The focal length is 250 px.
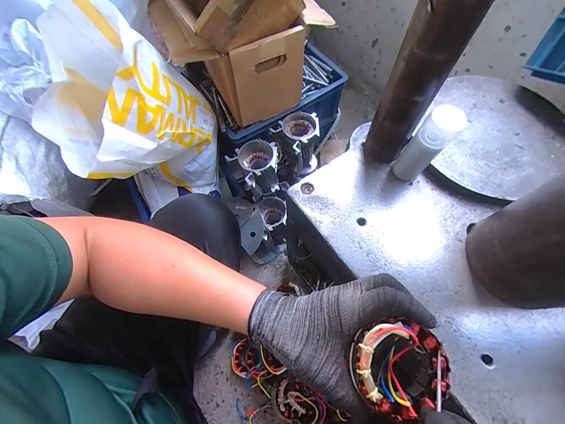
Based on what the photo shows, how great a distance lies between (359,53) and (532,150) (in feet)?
2.926

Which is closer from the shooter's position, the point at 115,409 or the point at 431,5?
the point at 431,5

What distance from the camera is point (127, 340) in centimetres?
36.5

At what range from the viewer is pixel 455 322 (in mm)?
330

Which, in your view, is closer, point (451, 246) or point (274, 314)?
point (274, 314)

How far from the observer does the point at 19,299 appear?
22.2 centimetres

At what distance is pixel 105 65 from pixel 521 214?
0.697 metres

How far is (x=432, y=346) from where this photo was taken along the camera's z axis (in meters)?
0.233

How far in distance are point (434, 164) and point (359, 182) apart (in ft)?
0.387

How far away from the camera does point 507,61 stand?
0.699 m

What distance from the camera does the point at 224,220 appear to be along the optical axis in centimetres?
41.8

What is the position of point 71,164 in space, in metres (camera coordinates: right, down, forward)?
(-0.320, -0.072, 0.385)

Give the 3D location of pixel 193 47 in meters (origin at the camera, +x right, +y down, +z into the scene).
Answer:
(-0.175, -0.322, 0.497)

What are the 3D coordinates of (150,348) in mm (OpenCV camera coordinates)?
(-195, 202, 375)

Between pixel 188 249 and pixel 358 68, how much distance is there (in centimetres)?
116.6

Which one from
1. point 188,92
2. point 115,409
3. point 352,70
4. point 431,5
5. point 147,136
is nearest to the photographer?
point 431,5

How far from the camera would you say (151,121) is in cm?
44.2

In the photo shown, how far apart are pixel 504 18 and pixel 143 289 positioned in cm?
103.3

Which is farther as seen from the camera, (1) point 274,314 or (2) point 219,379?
(2) point 219,379

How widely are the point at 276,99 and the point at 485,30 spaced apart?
632 millimetres

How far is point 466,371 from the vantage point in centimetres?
30.6

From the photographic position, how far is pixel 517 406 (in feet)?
0.955

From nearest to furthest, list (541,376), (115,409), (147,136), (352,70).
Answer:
(115,409) < (541,376) < (147,136) < (352,70)
